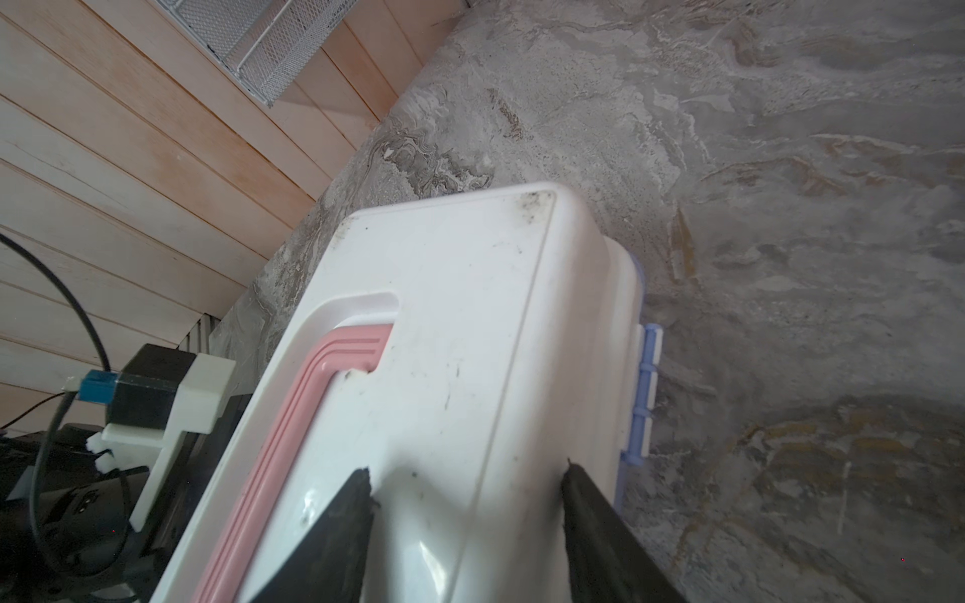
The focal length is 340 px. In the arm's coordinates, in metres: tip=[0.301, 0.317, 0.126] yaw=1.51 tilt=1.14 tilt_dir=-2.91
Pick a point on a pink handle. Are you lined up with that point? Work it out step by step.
Pink handle: at (350, 348)
Spot straight below the gripper: (455, 488)
Gap right in the picture ~ -0.045 m
Gap up in the picture ~ 0.048 m
Picture right, in the arm's axes = (cos(yaw), sin(yaw)) = (cos(1.51), sin(1.51)) = (0.061, 0.998)
Picture up, in the arm's axes = (-sin(yaw), cos(yaw)) = (-0.998, 0.061)
Move = gap right * picture right + gap up * picture up = -0.045 * (0.061, 0.998) + 0.048 * (-0.998, 0.061) = (-0.051, -0.042) m
Target = tip + move = (0.301, 0.317) + (-0.051, -0.042) = (0.250, 0.275) m
Length of the move = sqrt((-0.051)**2 + (-0.042)**2) = 0.066 m
Lined up (within 0.02 m)? 0.066 >= 0.02, so no
